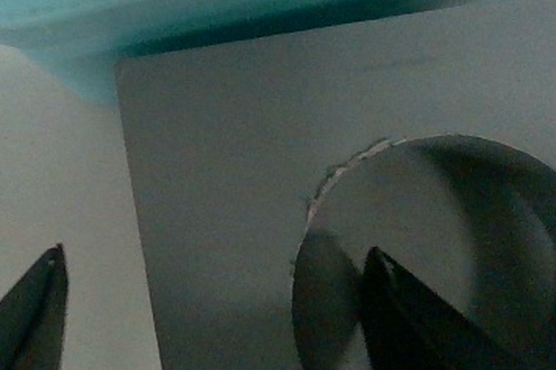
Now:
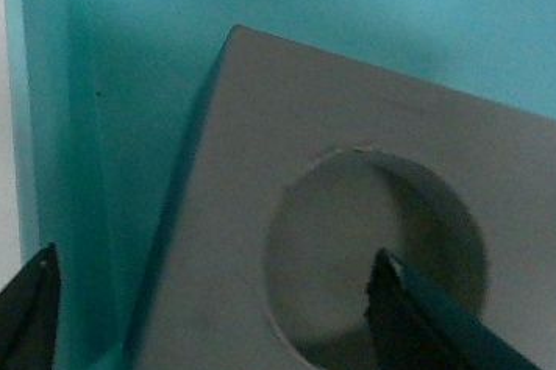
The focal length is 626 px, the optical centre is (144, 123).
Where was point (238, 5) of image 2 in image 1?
out of view
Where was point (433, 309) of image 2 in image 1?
on the gripper
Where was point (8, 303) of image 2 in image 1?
on the gripper
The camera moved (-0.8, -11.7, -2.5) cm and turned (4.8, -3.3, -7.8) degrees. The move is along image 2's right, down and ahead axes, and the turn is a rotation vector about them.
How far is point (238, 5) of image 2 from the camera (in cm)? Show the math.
In image 1: out of view, so can't triangulate
Depth ≈ 23.7 cm
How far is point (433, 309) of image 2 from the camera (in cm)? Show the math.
In image 1: it moves with the camera, so can't triangulate
Depth ≈ 8.5 cm
